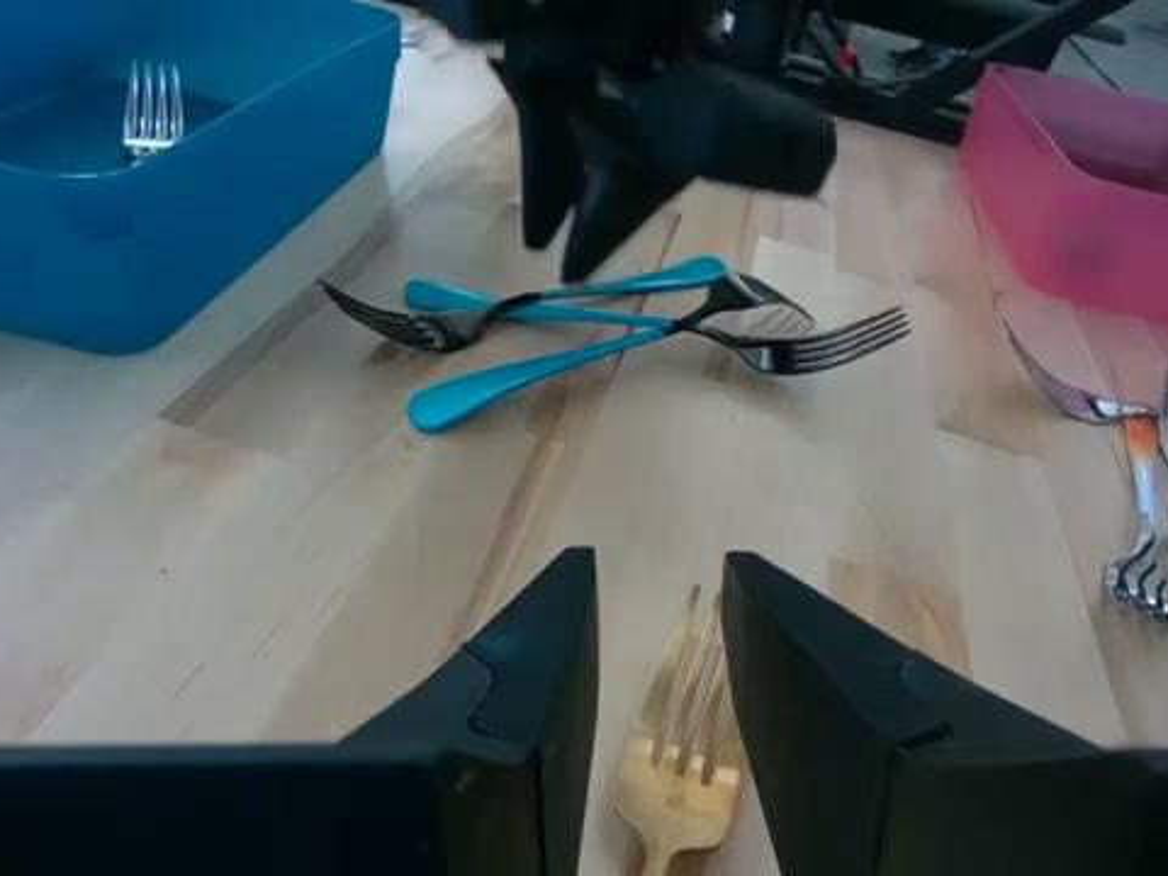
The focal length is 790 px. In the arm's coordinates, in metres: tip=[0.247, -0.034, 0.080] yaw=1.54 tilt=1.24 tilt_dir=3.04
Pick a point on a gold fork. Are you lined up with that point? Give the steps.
Gold fork: pixel (675, 728)
Going straight down, the gripper lands at: (551, 870)
Gap right in the picture ≈ 0.030 m
Gap up in the picture ≈ 0.036 m
Picture right, in the arm's axes = (cos(yaw), sin(yaw)) = (cos(1.54), sin(1.54)) = (0.031, 1.000)
Picture up, in the arm's axes = (-sin(yaw), cos(yaw)) = (-1.000, 0.031)
Move = gap right * picture right + gap up * picture up = 0.030 * (0.031, 1.000) + 0.036 * (-1.000, 0.031) = (-0.035, 0.031) m
Target = tip + move = (0.247, -0.034) + (-0.035, 0.031) = (0.212, -0.003) m
Distance to move = sqrt((-0.035)^2 + 0.031^2) = 0.047 m
Lined up (within 0.02 m)? 0.047 >= 0.02, so no
